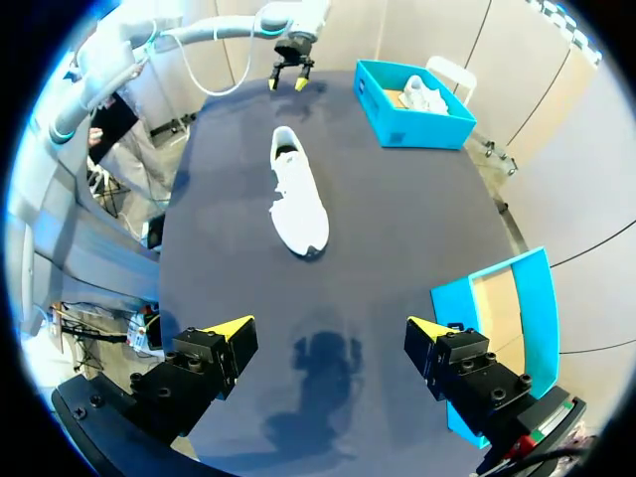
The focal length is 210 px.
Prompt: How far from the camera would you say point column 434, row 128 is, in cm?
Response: 47.9 centimeters

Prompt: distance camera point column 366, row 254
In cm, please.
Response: 43.8 centimeters

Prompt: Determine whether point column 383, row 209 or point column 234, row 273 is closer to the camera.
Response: Point column 234, row 273

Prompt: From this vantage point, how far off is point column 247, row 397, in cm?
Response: 32.2 centimeters

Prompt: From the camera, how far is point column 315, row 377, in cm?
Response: 34.9 centimeters

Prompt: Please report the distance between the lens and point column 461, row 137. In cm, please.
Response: 51.2 centimeters

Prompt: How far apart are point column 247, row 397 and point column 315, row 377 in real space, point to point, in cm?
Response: 15.7 centimeters

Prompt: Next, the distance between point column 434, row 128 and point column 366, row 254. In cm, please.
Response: 41.8 centimeters

